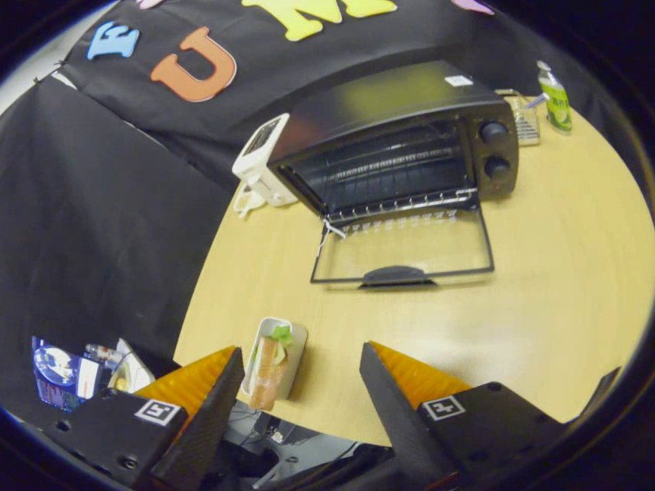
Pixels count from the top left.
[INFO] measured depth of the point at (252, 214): 25.4 inches
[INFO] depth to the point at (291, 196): 20.3 inches
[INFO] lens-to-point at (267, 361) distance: 9.7 inches
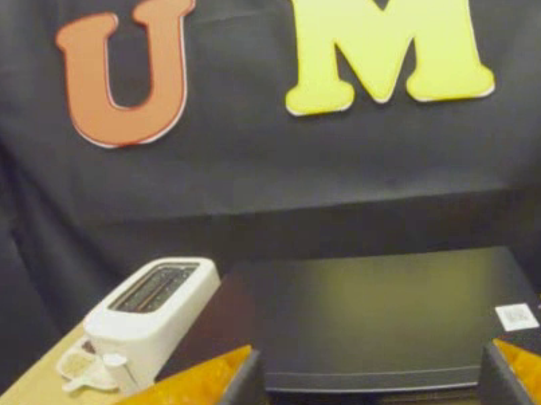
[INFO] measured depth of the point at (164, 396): 4.5 inches
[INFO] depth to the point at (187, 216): 30.2 inches
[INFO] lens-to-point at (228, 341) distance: 13.6 inches
